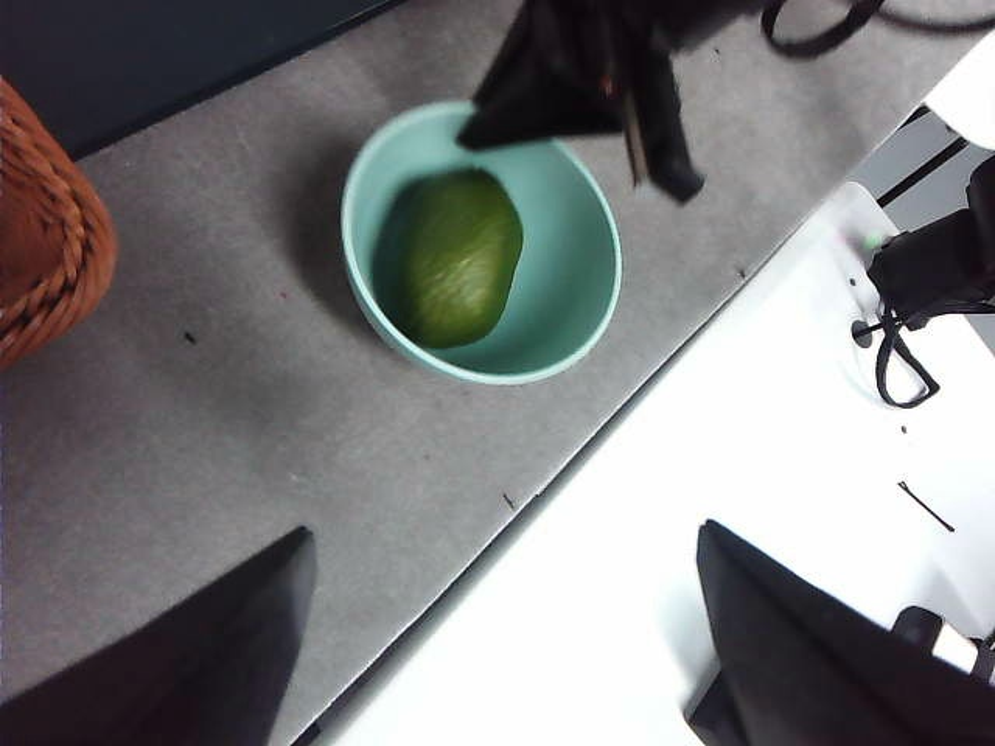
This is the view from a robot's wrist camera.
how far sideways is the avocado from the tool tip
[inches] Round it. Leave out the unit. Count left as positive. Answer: 1
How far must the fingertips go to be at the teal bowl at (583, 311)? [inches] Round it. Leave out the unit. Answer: 8
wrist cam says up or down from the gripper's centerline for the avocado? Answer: up
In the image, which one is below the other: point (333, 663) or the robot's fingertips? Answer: point (333, 663)
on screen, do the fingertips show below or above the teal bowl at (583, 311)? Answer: below
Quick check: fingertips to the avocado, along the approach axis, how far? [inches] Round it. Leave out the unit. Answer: 7
